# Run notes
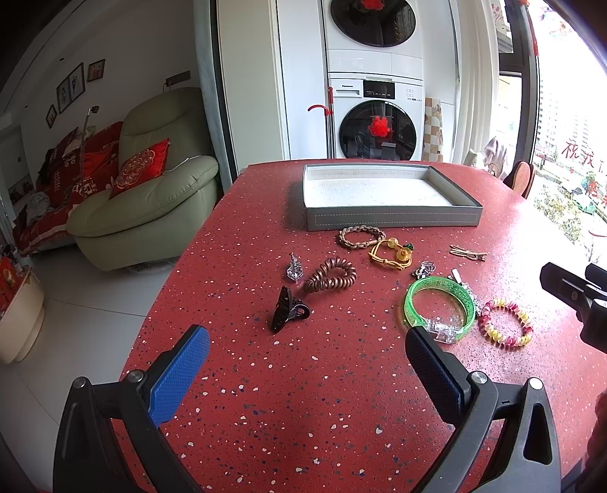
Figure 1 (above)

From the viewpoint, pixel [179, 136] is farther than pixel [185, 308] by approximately 97.6 cm.
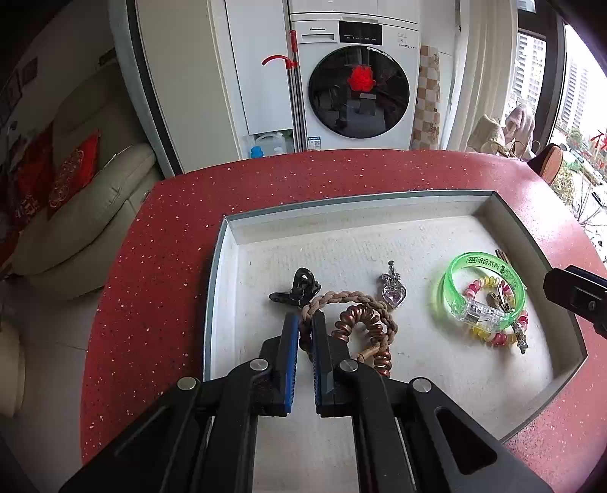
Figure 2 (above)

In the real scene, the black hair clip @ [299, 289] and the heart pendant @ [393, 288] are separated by 7.1 cm, point to point.
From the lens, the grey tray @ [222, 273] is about 17.0 cm away.
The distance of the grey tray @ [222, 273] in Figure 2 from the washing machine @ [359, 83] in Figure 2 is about 110.5 cm.
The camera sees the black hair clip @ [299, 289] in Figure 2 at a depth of 16.1 cm.
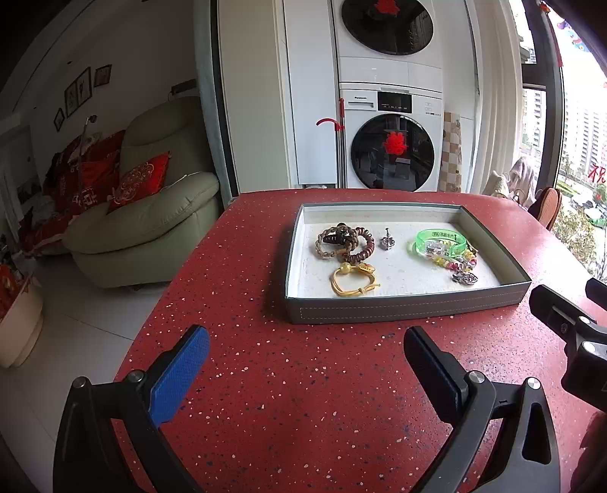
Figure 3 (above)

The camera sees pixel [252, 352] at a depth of 20.3 cm.
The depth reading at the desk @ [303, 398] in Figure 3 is 16.4 cm.
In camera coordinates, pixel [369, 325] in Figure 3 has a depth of 21.8 cm.
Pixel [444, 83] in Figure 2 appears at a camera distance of 88.8 cm.
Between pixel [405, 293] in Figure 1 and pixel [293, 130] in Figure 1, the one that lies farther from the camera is pixel [293, 130] in Figure 1.
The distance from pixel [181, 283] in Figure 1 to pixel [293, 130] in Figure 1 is 133.2 cm.
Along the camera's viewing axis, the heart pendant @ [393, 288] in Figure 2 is 16.7 cm out.
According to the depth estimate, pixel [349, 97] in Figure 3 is 101.0 cm from the camera.
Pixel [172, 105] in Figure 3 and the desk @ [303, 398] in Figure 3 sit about 177.0 cm from each other.
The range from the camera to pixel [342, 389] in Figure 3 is 16.7 cm.
